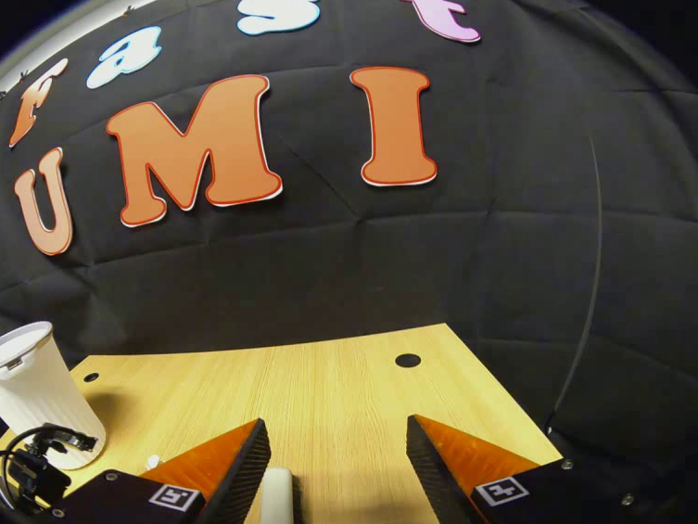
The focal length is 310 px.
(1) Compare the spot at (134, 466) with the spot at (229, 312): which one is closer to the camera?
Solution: The spot at (134, 466)
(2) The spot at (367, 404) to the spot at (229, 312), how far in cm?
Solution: Approximately 34.0 cm
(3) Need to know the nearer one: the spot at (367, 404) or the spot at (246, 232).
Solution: The spot at (367, 404)
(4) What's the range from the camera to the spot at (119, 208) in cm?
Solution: Approximately 47.0 cm
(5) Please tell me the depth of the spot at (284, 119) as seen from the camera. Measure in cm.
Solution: Approximately 47.9 cm
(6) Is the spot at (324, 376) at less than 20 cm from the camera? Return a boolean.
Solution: False
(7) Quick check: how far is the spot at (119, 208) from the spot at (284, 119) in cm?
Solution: Approximately 36.7 cm
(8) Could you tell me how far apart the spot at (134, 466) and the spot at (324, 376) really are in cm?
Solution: Approximately 32.2 cm
